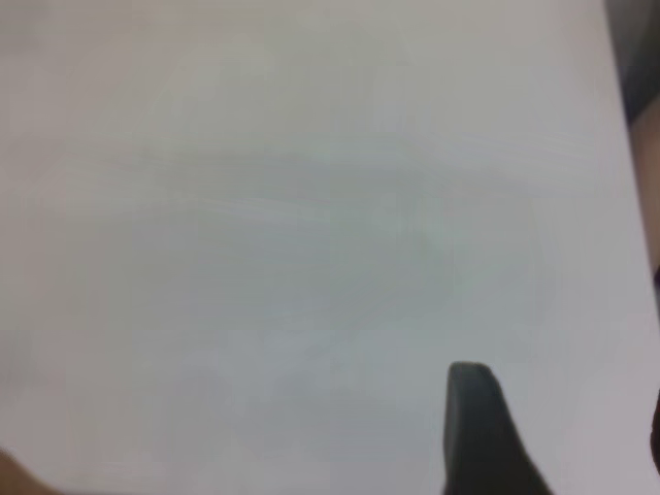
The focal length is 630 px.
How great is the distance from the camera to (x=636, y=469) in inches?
16.10

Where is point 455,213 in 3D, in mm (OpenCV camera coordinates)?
(101, -30, 486)

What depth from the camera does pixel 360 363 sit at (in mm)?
434

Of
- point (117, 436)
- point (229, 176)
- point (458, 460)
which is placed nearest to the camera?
point (458, 460)

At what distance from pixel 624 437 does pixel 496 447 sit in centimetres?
38.0

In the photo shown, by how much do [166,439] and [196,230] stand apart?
0.15 m

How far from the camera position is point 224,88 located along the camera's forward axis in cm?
52.7

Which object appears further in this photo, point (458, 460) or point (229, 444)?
point (229, 444)

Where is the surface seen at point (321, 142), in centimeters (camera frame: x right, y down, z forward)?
(-0.3, -8.9, 50.9)

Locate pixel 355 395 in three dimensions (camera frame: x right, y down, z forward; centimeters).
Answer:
(2.1, 9.7, 42.4)

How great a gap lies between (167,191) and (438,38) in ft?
0.90

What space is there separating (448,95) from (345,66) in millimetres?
91

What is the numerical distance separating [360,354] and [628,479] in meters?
0.19

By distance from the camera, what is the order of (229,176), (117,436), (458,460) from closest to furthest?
1. (458,460)
2. (117,436)
3. (229,176)

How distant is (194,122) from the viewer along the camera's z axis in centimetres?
51.3

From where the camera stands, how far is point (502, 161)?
0.51 metres

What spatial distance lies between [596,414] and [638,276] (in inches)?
4.46

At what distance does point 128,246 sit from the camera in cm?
46.5

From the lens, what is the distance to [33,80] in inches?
20.53

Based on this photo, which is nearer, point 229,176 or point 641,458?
point 641,458

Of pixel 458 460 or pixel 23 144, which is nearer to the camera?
pixel 458 460

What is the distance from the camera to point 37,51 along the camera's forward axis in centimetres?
53.4

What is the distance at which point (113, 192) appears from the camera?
48.3cm
